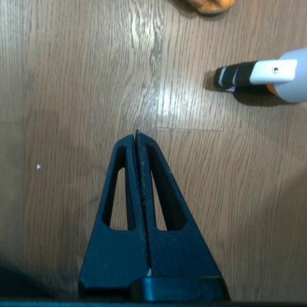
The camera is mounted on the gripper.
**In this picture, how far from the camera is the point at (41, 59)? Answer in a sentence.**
Seen from the camera, the point at (41, 59) lies at a depth of 0.483 m.

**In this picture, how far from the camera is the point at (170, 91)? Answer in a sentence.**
Seen from the camera, the point at (170, 91) lies at a depth of 0.529 m.

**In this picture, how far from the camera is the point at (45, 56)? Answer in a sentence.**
Seen from the camera, the point at (45, 56) lies at a depth of 0.484 m.

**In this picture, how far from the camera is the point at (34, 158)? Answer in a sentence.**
Seen from the camera, the point at (34, 158) lies at a depth of 0.506 m.

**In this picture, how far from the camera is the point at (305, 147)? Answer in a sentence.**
Seen from the camera, the point at (305, 147) lies at a depth of 0.581 m.

